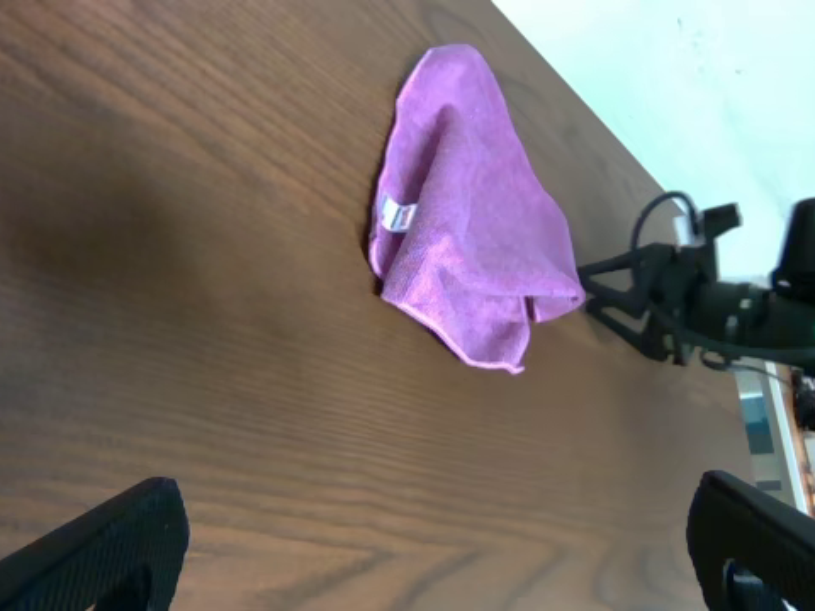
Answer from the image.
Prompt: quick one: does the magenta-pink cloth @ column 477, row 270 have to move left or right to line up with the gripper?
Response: left

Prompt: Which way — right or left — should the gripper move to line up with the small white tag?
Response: left

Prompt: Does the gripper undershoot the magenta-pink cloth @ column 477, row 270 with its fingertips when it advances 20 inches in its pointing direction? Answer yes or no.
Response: no

